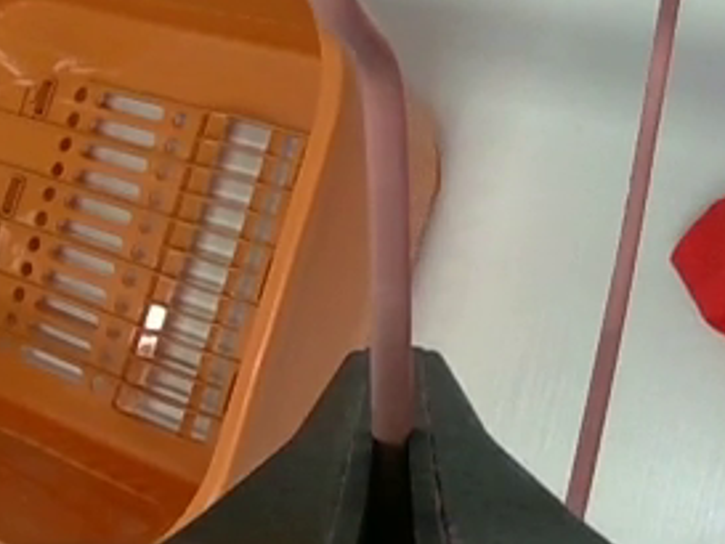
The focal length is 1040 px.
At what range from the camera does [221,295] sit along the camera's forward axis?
574mm

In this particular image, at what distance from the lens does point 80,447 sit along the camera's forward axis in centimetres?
57.7

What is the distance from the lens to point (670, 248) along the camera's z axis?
490mm

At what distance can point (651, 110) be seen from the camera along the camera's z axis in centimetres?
49.8

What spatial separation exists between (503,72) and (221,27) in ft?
0.51

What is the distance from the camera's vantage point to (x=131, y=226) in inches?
23.93

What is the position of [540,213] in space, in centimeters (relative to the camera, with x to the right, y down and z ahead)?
(9.0, -3.0, 52.0)

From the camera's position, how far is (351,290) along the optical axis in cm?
45.7

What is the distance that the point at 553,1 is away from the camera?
53.2cm

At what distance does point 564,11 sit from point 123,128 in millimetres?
267

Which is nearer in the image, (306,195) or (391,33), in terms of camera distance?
(306,195)

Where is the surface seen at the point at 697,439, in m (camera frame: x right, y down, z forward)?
(0.155, 0.077, 0.473)

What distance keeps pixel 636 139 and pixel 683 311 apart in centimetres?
8.8

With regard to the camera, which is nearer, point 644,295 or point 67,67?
point 644,295

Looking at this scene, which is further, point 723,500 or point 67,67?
point 67,67

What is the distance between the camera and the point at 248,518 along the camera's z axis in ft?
0.29

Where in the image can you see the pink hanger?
(662, 3)
